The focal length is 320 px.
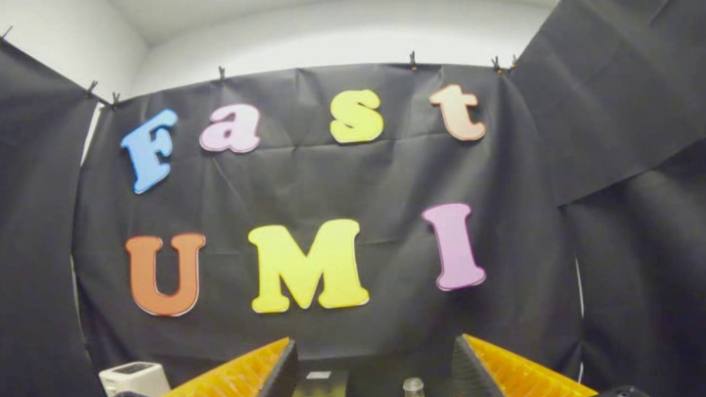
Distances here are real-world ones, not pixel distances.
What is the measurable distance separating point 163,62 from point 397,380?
2311 mm

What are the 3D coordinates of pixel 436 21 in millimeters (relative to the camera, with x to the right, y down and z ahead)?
(514, -1308, 1671)

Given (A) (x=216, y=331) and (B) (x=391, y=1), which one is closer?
(A) (x=216, y=331)

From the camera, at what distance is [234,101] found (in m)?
1.120

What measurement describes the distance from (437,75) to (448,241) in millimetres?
797

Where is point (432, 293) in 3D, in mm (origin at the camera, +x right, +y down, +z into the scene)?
(241, 325, 891)

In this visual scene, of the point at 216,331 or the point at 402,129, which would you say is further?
the point at 402,129

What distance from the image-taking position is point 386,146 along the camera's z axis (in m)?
1.075

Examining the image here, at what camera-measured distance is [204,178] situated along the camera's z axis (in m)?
1.016

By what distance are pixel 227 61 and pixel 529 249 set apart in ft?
5.997

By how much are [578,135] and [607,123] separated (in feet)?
0.499

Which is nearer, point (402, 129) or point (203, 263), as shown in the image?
point (203, 263)

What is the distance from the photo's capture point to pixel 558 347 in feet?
2.599

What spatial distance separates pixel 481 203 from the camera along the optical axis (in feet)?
3.255

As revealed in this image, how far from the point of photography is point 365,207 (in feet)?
3.297

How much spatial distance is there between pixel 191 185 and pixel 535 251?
1210mm

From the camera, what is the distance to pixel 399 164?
3.451 feet

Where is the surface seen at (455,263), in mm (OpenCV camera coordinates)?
(318, 226, 923)

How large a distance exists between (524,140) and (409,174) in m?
0.503

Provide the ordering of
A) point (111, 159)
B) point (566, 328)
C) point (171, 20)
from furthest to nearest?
1. point (171, 20)
2. point (111, 159)
3. point (566, 328)

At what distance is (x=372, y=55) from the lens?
1327 mm

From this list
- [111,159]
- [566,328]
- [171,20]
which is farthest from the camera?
[171,20]

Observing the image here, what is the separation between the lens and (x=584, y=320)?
78.9 cm
